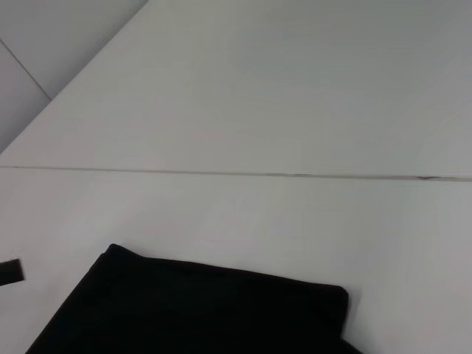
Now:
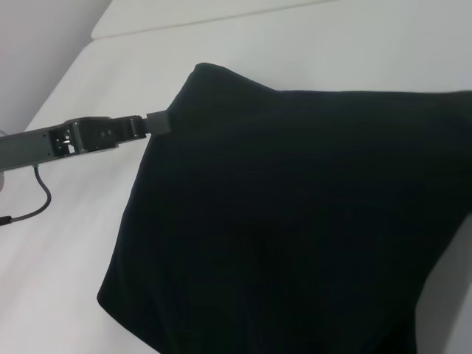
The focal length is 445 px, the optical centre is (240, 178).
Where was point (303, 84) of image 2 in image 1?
[199, 254]
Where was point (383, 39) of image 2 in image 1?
[270, 222]
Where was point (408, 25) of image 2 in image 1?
[291, 213]
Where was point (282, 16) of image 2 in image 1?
[186, 181]
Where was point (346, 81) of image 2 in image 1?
[237, 258]
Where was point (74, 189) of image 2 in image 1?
out of view
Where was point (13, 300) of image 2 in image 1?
out of view
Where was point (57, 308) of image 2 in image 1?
out of view
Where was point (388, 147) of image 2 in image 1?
[268, 339]
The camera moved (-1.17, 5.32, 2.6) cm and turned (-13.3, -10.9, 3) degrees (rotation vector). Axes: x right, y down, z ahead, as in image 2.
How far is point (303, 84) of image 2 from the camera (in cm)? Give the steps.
Match in image 1: (199, 254)
Lens distortion: small
Corrected for the turn = (199, 254) rotated by (13.3, 10.9, -3) degrees = (286, 149)
Parallax in y = 149 - 84 = 65 px
Pixels from centre = 149 - 178 = -29 px
Depth = (focal length × move down - pixels from centre × move ahead) / parallax = (445 × 5.32 - (-29) × 2.6) / 65 = (2367.4 - (-75.4)) / 65 = 2442.8 / 65 = 37.6 cm
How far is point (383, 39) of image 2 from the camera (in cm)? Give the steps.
Match in image 1: (270, 222)
Lens distortion: small
Corrected for the turn = (270, 222) rotated by (13.3, 10.9, -3) degrees = (358, 114)
Parallax in y = 114 - 39 = 75 px
Pixels from centre = 114 - 178 = -64 px
Depth = (focal length × move down - pixels from centre × move ahead) / parallax = (445 × 5.32 - (-64) × 2.6) / 75 = (2367.4 - (-166.4)) / 75 = 2533.8 / 75 = 33.8 cm
